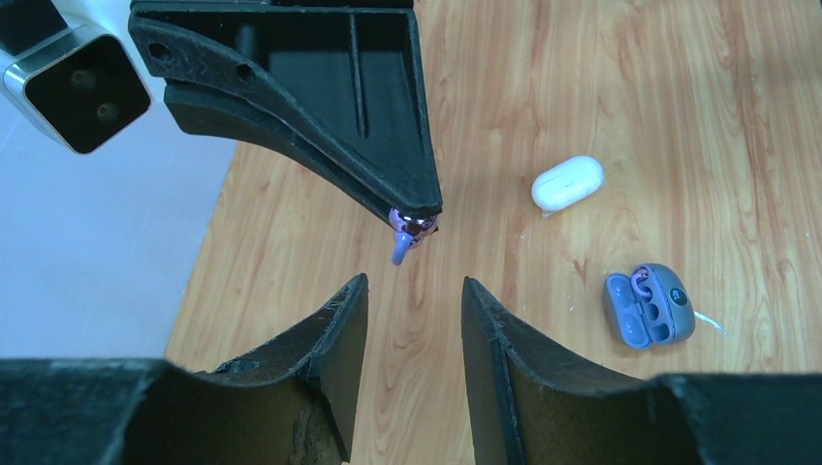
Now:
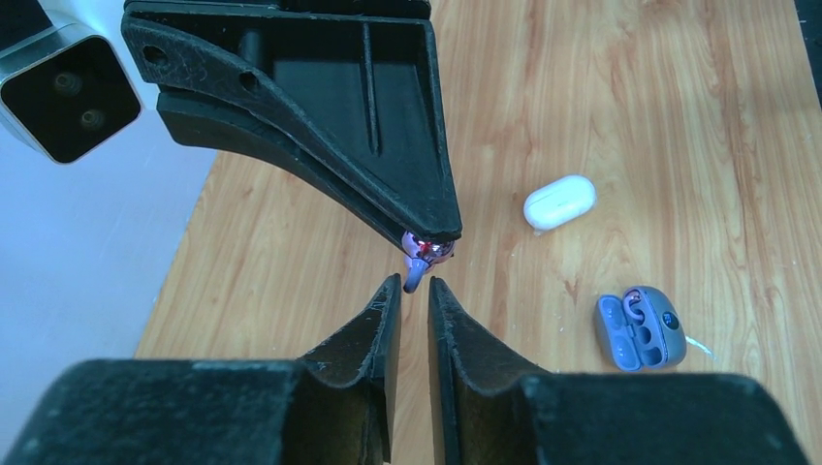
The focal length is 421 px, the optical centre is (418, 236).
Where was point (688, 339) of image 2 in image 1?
[697, 314]
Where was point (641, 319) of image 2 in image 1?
[649, 296]
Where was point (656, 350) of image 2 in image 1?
[664, 326]
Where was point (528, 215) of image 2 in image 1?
[536, 197]
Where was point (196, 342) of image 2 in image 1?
[223, 331]
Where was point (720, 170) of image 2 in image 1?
[731, 143]
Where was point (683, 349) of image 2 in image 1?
[692, 324]
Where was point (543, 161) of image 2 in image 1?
[550, 143]
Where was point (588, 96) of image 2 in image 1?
[596, 75]
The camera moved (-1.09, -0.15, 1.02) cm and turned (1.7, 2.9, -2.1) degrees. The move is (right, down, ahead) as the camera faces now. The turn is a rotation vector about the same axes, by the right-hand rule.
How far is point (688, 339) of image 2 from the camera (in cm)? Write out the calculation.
Match in image 1: (697, 314)
Lens distortion: small
Corrected for the turn = (697, 314) rotated by (-1.7, -2.9, 2.1) degrees = (666, 334)
Shift in x = 666 - 688 = -22 px
Pixels from centre = 666 - 418 = 248 px
Depth = (focal length * move right - pixels from centre * move ahead) / shift = (421 * (-1.09) - 248 * 1.02) / (-22) = (-458.89 - 252.96) / (-22) = -711.85 / (-22) = 32.4 cm
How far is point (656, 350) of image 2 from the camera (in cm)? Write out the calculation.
Match in image 1: (664, 326)
Lens distortion: small
Corrected for the turn = (664, 326) rotated by (-1.7, -2.9, 2.1) degrees = (634, 345)
Shift in x = 634 - 656 = -22 px
Pixels from centre = 634 - 418 = 216 px
Depth = (focal length * move right - pixels from centre * move ahead) / shift = (421 * (-1.09) - 216 * 1.02) / (-22) = (-458.89 - 220.32) / (-22) = -679.21 / (-22) = 30.9 cm
